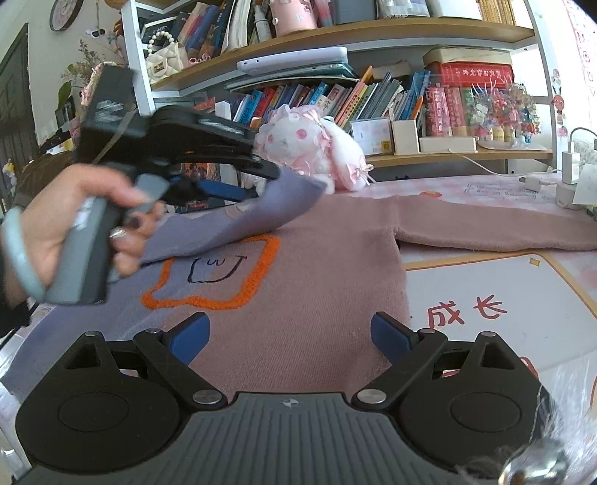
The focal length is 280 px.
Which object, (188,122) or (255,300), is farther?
(255,300)

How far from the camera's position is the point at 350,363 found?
152 mm

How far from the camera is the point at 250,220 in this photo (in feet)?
1.007

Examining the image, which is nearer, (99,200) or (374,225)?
(99,200)

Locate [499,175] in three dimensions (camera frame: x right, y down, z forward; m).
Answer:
(0.405, -0.136, 0.445)

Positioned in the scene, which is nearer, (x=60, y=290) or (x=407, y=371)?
(x=407, y=371)

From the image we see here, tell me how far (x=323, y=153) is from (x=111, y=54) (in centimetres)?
93.5

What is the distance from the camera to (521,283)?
17.6 centimetres

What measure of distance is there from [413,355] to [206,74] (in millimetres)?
718

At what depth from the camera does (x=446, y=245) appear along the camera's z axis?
0.819 ft

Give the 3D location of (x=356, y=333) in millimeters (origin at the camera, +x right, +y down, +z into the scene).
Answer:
(38, 59, 173)

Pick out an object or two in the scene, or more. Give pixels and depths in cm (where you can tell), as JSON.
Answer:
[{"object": "white charger plug", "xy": [569, 174]}, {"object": "wooden bookshelf", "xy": [448, 36], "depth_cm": 43.2}]

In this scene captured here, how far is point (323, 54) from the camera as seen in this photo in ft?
1.438

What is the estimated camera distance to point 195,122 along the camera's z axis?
17.0 centimetres

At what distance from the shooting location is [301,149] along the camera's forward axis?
46.8 centimetres

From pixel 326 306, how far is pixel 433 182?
38.2cm

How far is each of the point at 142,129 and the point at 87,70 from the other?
37.14 inches

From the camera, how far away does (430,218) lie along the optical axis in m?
0.313
